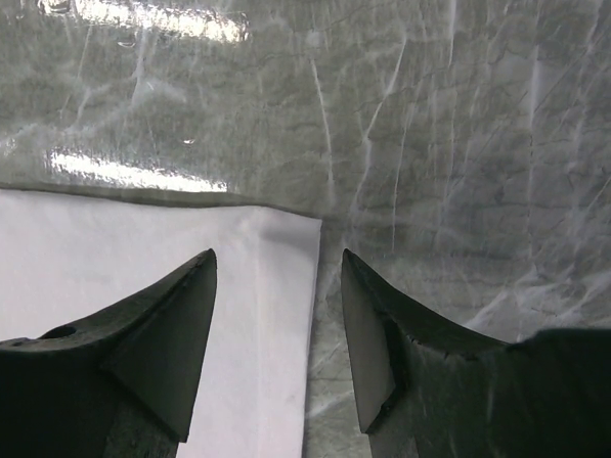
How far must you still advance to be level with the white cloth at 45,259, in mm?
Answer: 29 millimetres
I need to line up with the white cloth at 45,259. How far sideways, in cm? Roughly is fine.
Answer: left 12 centimetres
